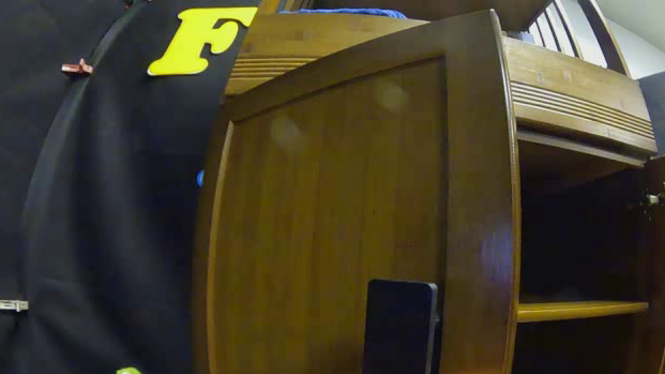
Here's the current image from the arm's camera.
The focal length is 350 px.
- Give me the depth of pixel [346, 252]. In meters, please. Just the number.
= 0.191
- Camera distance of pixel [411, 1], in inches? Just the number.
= 30.2
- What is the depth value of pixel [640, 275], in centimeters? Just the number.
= 31.0
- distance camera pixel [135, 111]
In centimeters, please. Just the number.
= 80.8
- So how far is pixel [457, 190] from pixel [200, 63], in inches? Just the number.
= 36.7
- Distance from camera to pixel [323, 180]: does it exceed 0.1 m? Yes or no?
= Yes.
